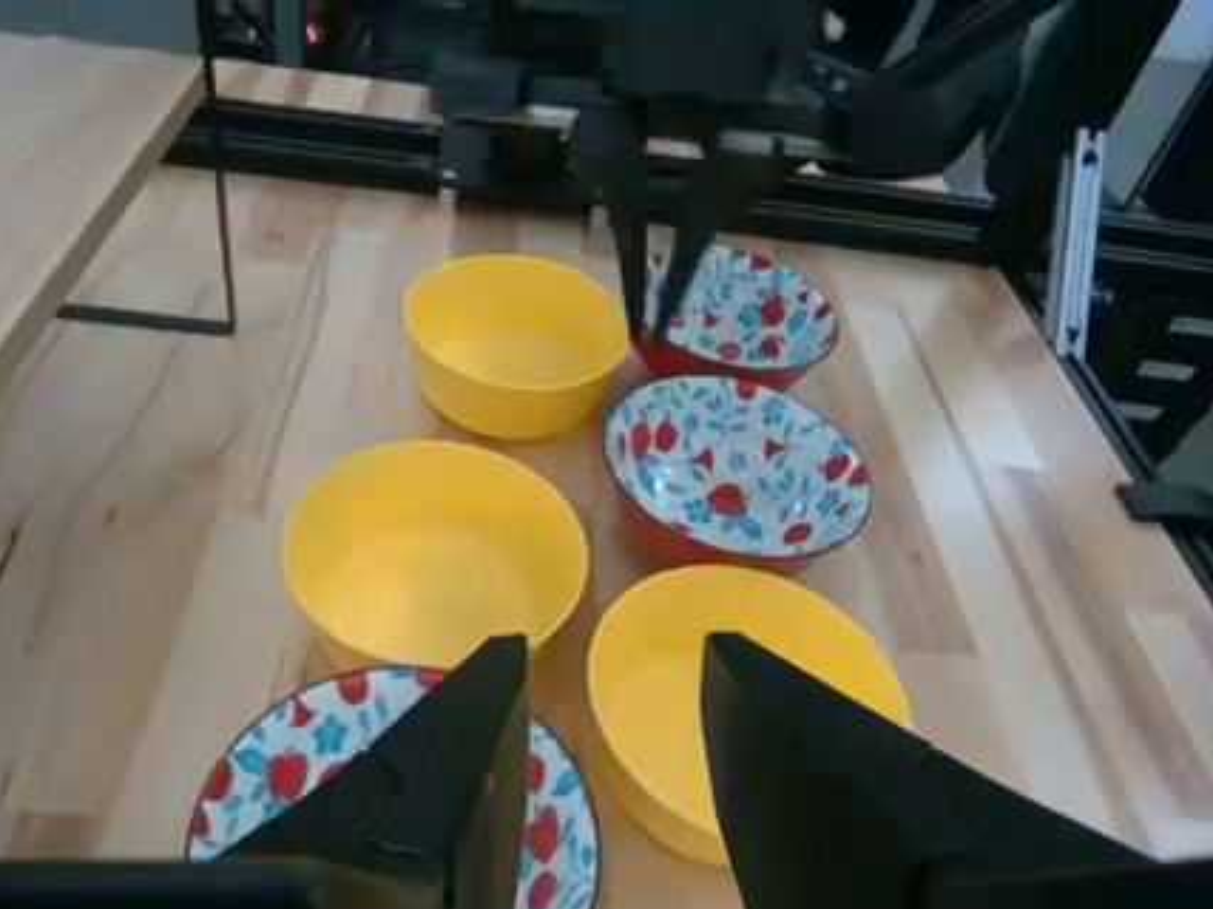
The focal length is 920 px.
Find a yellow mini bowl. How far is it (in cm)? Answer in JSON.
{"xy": [436, 555], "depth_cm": 41.5}
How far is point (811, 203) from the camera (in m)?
0.681
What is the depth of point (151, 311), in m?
0.520
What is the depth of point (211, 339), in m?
0.508
